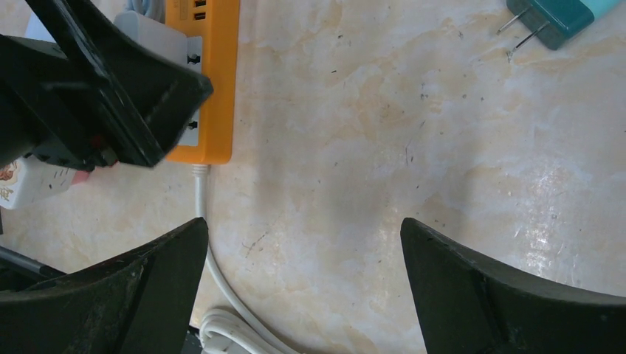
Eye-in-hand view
Which side of the image should the teal plug seen at column 557, row 18 move toward to become horizontally centred?
Left

is the orange power strip seen at column 205, row 18 within 10 in of the gripper fingertips, measured straight-line? (yes/no)
Yes

Moving the teal plug seen at column 557, row 18 so it sits at the orange power strip seen at column 205, row 18: farther from the camera, or closer to the camera?
Farther

